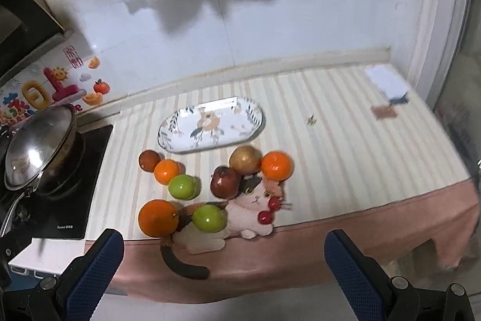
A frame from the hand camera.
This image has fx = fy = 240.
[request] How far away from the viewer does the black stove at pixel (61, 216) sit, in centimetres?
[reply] 57.6 cm
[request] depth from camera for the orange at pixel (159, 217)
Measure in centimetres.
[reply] 44.5 cm
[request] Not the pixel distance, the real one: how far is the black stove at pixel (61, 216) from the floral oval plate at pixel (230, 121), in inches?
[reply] 22.1 in
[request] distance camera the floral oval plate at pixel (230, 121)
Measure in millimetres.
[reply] 627 mm
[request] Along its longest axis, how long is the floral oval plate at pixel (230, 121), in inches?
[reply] 11.1 in
